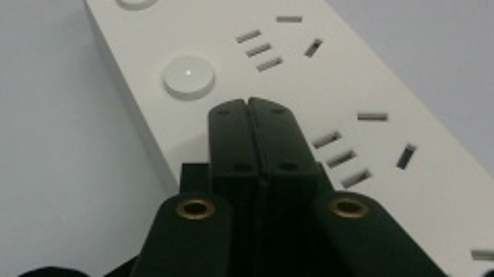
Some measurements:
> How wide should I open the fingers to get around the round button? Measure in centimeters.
1.4 centimetres.
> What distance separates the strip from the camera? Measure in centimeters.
10.8 centimetres.
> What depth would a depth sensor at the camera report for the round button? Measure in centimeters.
12.7 centimetres.
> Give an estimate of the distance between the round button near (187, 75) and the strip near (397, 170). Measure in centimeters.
6.2 centimetres.
